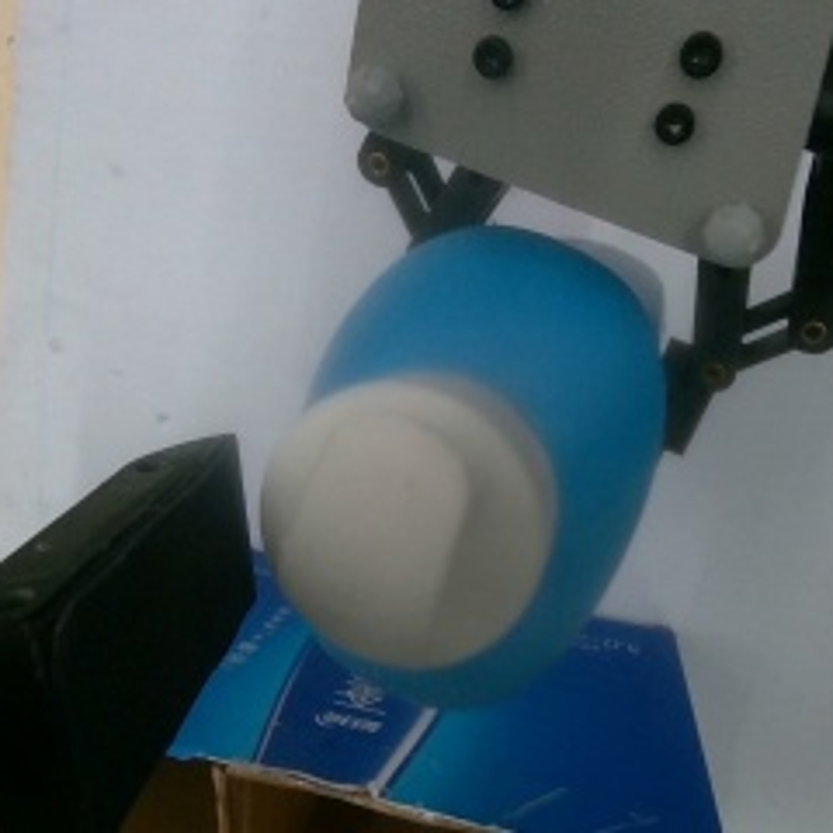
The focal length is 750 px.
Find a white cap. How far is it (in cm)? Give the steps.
Pixel: (411, 484)
Endpoints: (262, 522), (553, 522)
Apparent span = 553 − 262 = 291 px
Physical span ≈ 3.2 cm
Distance from the camera = focal length × physical span / apparent span = 750 × 3.2 / 291 = 8.2 cm
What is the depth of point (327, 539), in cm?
7.8
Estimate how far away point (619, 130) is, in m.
0.085
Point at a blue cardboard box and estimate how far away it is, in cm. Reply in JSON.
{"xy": [574, 758], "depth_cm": 25.9}
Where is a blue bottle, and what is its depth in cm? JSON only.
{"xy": [466, 459], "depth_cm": 7.6}
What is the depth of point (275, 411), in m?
0.373
